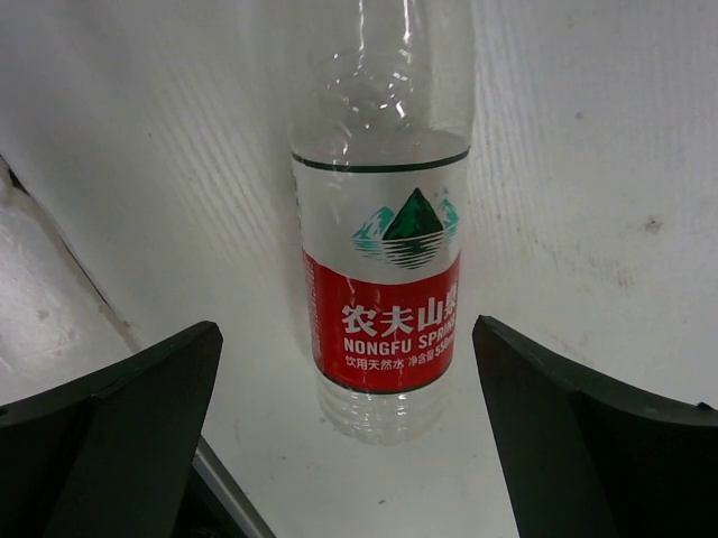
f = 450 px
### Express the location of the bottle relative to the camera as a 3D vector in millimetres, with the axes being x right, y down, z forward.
(9, -79, 178)

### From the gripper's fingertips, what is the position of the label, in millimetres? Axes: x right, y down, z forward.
(11, -34, -8)

